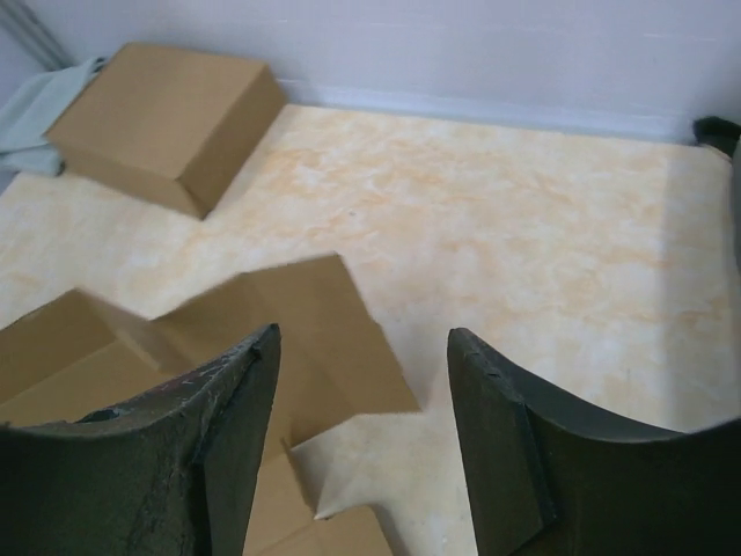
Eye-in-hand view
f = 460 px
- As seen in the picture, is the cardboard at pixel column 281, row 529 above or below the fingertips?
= below
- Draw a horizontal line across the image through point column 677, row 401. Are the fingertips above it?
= yes
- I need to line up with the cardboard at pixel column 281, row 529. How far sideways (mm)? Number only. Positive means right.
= -67
